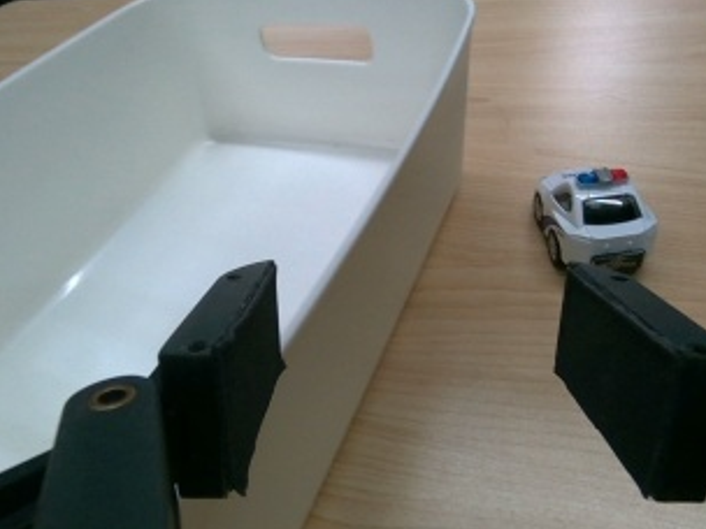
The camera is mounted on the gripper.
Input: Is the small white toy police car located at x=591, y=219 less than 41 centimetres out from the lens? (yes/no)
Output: Yes
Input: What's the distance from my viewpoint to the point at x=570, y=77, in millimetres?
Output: ~333 millimetres
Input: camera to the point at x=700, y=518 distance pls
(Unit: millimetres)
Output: ~153 millimetres
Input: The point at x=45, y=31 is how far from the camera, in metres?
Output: ~0.575 metres
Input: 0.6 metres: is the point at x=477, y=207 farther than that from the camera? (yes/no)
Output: No
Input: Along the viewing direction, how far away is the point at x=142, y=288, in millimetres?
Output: ~267 millimetres
